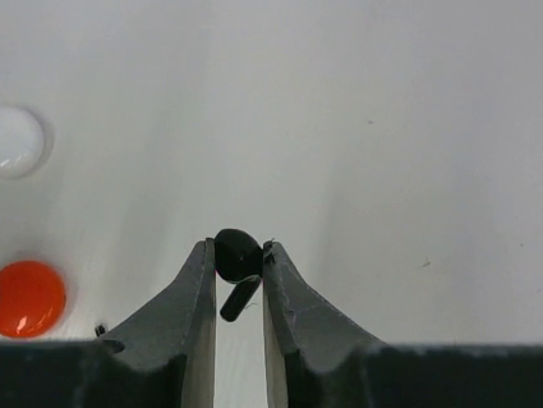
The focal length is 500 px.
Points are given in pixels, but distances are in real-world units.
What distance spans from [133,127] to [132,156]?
0.071 feet

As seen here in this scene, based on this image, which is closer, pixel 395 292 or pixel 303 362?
pixel 303 362

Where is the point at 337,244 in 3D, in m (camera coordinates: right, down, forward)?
(0.045, 0.028, 0.345)

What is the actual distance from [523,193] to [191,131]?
0.797 feet

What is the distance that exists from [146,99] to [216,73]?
5.4 centimetres

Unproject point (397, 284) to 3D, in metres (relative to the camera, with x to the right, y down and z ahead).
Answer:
(0.086, 0.055, 0.344)

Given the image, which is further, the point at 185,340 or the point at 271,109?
the point at 271,109

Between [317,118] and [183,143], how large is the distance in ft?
0.32

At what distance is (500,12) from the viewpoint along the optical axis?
39.4 centimetres

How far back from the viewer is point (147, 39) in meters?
0.36

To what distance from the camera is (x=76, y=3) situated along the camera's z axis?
1.183 ft

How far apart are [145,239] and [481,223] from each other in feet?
0.77

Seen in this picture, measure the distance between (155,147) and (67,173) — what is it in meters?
0.06

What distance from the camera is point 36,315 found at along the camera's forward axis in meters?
0.30

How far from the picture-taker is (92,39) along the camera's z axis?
1.170ft

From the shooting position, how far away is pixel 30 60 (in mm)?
349

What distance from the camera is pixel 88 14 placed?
1.181 ft

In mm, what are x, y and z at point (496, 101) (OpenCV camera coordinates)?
(168, -77, 378)

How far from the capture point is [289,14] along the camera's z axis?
1.233 ft

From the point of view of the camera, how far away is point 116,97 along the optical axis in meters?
0.35

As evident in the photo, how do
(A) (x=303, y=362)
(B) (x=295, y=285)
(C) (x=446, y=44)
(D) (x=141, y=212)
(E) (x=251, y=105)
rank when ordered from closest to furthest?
(A) (x=303, y=362)
(B) (x=295, y=285)
(D) (x=141, y=212)
(E) (x=251, y=105)
(C) (x=446, y=44)

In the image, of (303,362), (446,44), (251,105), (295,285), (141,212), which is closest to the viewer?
(303,362)

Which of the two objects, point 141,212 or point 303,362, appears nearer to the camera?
point 303,362
